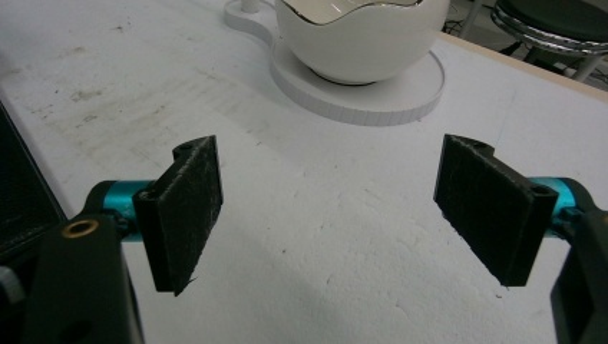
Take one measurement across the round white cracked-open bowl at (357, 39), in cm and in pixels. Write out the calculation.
Real span ~ 10.8 cm
Edges: (287, 42), (432, 42)
Apparent span = 432 - 287 = 145 px
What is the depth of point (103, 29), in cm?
31.7
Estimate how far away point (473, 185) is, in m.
0.093
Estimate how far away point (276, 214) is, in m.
0.190
